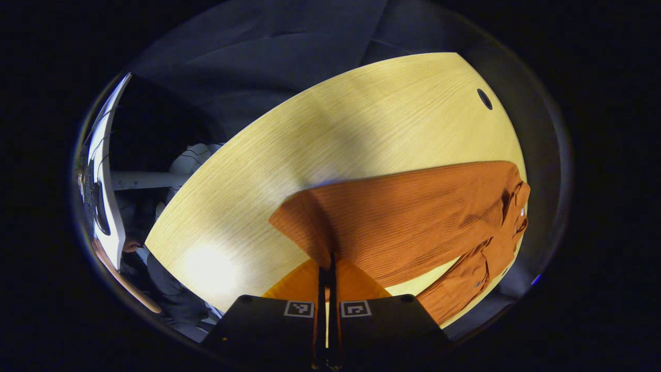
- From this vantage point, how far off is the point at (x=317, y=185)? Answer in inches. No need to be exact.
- 5 inches
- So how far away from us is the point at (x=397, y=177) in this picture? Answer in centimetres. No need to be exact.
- 15 centimetres
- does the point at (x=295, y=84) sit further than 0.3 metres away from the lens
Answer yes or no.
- yes
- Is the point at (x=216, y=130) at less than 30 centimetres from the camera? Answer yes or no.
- no
